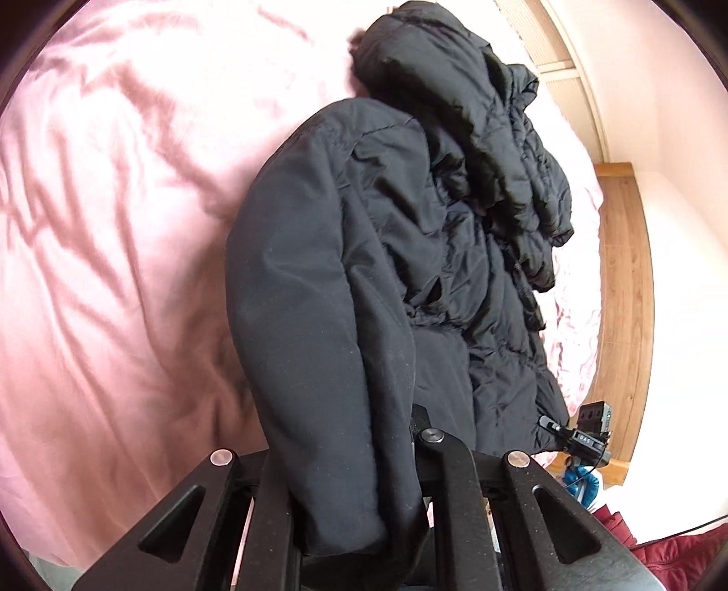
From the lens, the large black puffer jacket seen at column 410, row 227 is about 19.9cm away.
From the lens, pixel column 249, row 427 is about 16.7cm away.
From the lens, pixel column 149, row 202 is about 11.5cm away.
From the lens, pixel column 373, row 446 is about 7.1cm away.
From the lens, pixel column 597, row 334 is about 98.2cm away.
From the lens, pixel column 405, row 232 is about 19.7cm away.
